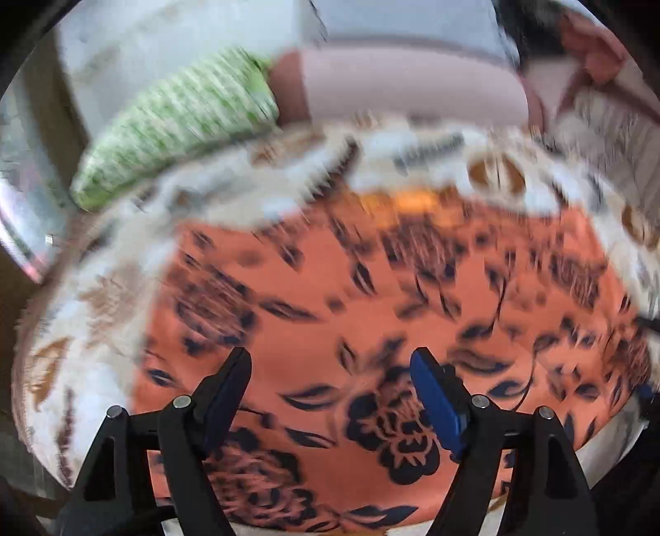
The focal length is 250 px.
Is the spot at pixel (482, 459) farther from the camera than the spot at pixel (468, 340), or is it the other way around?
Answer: the spot at pixel (468, 340)
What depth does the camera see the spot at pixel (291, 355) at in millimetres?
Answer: 150 millimeters
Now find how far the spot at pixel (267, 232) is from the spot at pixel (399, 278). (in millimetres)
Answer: 131 millimeters
